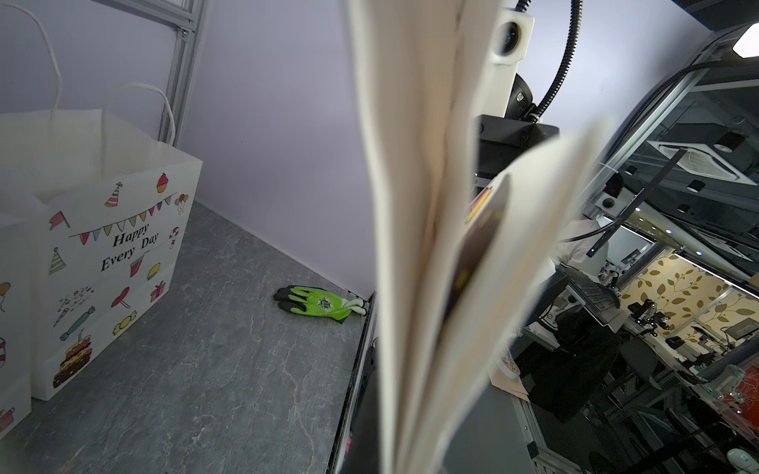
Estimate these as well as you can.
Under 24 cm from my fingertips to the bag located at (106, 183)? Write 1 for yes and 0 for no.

0

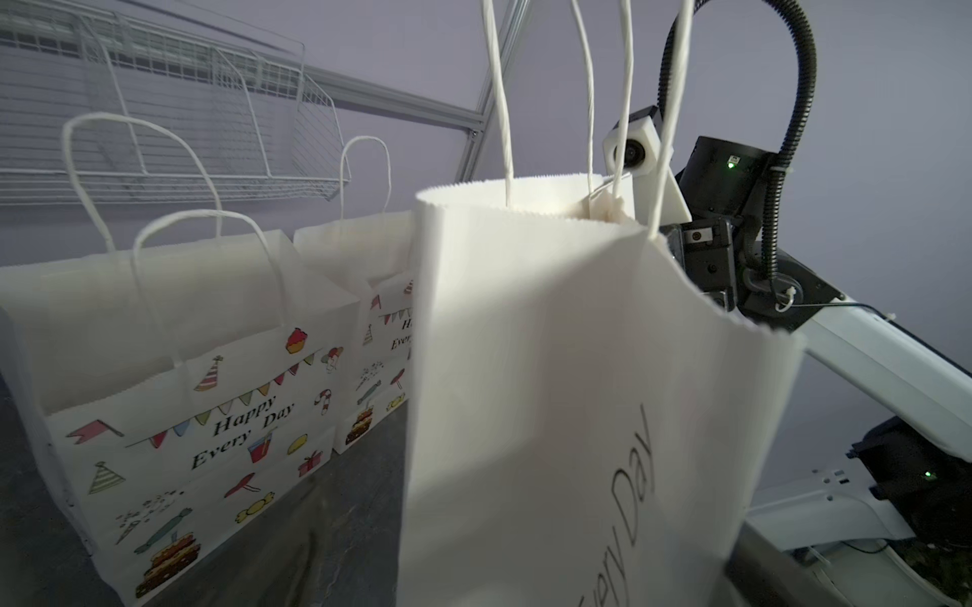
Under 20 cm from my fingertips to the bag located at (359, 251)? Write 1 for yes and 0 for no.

0

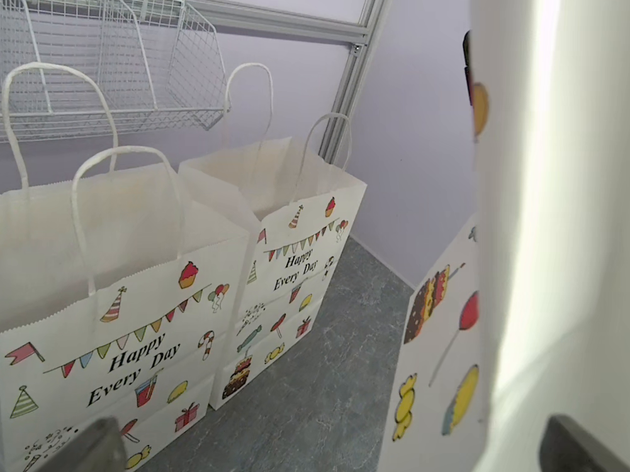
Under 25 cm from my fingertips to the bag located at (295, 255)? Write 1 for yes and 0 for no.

0

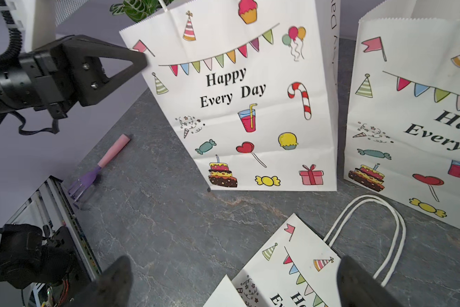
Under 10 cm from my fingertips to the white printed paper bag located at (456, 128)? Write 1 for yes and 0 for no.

0

